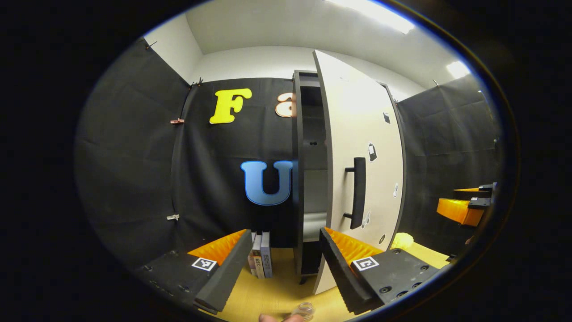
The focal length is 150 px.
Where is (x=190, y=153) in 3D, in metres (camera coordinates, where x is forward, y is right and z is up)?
(0.749, -0.588, 0.068)

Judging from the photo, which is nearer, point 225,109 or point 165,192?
point 165,192

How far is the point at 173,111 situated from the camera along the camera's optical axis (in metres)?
0.65

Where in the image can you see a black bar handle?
(357, 192)

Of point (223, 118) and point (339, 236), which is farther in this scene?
point (223, 118)

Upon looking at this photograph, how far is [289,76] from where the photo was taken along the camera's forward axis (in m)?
0.89

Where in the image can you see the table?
(277, 291)

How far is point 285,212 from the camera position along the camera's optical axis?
0.78 meters

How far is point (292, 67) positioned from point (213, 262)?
1.25m

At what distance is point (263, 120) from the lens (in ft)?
2.70

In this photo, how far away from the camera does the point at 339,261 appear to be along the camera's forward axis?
0.245 feet

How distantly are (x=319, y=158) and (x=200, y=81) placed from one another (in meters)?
1.09

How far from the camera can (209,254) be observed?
8.2 cm

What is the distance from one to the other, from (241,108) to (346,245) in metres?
0.92

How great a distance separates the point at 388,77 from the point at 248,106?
4.713ft

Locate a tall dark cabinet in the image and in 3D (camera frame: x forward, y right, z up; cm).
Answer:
(298,179), at (36.8, 3.6, -4.8)

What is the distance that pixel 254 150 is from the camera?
0.80 m

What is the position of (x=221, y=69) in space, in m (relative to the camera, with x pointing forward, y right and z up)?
(0.842, -0.517, 0.856)

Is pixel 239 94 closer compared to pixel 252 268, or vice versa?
pixel 252 268

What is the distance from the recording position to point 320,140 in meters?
0.66
